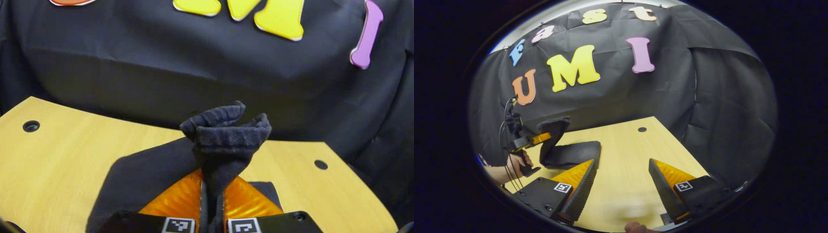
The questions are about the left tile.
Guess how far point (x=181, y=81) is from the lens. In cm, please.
42.8cm

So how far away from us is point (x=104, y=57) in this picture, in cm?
37.0cm

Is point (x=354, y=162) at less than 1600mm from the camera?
yes

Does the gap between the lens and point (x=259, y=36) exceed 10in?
yes

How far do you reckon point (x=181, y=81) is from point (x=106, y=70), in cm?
19.6cm

